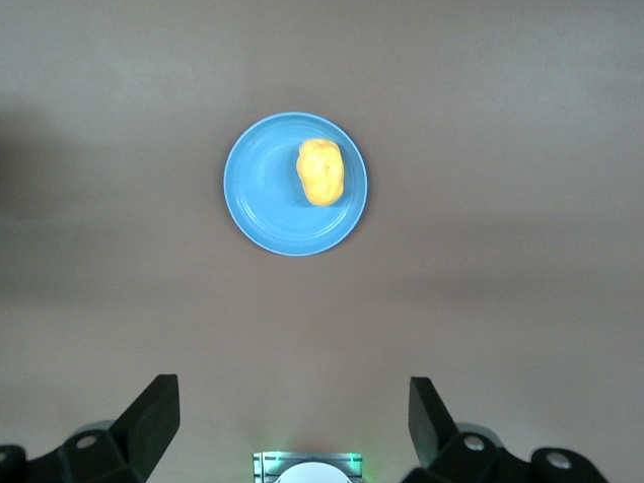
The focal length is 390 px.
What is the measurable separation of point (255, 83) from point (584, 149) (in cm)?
46.6

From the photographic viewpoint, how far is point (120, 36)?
51.6cm

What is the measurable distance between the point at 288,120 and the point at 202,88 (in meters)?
0.126

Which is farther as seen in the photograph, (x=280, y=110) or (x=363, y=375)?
(x=363, y=375)

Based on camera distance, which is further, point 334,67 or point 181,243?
point 181,243

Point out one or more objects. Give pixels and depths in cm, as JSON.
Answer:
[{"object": "potato", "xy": [319, 170], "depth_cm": 50.1}]

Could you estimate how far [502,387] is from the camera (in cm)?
64.3

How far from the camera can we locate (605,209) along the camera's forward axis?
0.565 metres

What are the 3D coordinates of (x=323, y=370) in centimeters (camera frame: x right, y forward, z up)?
(0.2, 64.2, -21.2)

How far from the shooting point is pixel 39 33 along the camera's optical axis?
51.7cm

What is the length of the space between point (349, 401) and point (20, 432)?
57.8 centimetres

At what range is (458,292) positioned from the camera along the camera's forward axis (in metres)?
0.602

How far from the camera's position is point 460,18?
50.4cm

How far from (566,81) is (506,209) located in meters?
0.184

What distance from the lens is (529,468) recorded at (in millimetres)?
99

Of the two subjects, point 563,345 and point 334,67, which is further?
point 563,345

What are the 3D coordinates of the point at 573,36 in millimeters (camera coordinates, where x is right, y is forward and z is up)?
(328, 506, 268)

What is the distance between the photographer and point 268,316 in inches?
24.32
